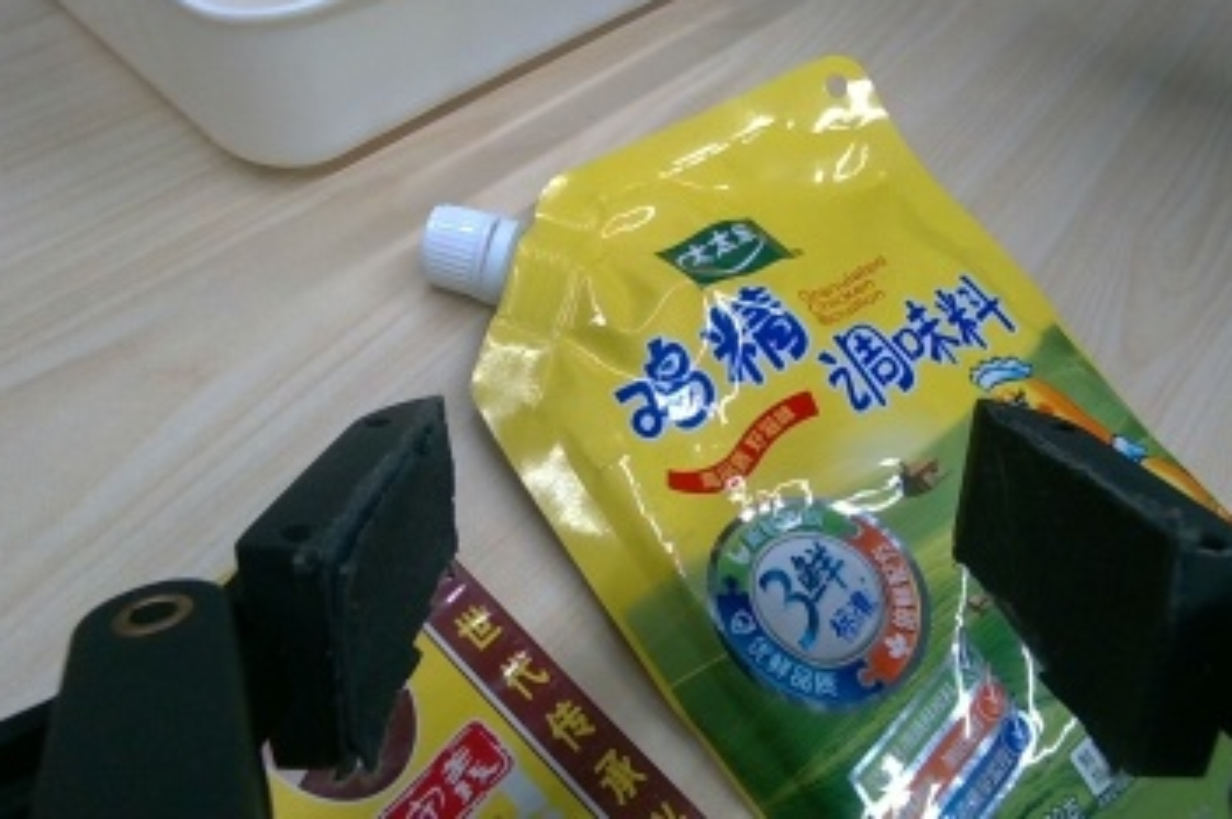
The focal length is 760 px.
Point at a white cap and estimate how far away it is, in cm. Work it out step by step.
Pixel: (474, 236)
Edge pixels: (426, 236), (509, 264)
Size in the image = √((509 − 426)² + (264 − 236)²) = 88 px
Physical size ≈ 2.0 cm
Distance from the camera = focal length × physical size ÷ size in the image = 760 × 2.0 ÷ 88 = 17.3 cm
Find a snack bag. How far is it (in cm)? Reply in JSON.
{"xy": [768, 320], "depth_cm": 17.7}
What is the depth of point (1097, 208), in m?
0.255
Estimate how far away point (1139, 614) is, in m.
0.070
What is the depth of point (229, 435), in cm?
16.2
